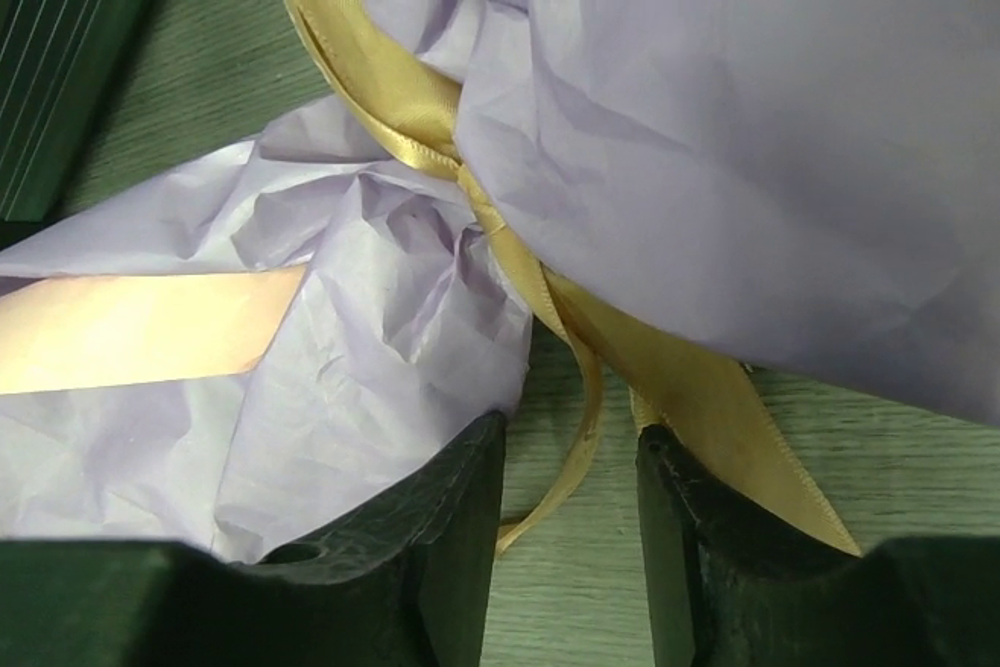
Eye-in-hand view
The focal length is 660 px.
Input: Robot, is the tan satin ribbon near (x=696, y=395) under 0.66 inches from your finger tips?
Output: No.
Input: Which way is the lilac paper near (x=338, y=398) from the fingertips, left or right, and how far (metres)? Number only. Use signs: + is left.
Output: 0.048
